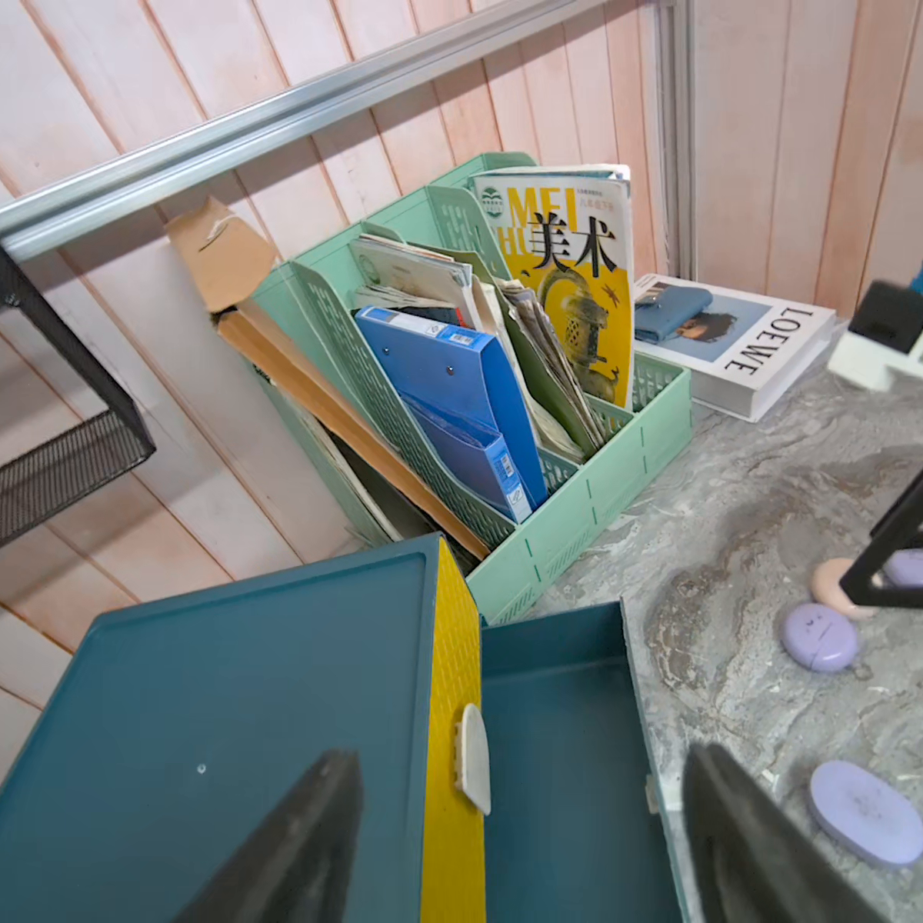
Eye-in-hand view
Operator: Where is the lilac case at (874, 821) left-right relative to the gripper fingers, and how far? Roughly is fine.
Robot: Right: 21 centimeters
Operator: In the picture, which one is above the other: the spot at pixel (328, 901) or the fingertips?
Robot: The fingertips
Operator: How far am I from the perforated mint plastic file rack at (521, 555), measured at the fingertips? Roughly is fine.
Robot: Roughly 35 centimeters
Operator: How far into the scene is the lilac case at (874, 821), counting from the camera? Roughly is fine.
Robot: Roughly 30 centimeters
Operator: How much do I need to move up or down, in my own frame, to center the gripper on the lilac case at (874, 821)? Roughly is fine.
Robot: Down: 22 centimeters
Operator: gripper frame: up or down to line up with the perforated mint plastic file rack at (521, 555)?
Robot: Down
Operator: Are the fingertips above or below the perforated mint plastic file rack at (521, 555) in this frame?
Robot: Below
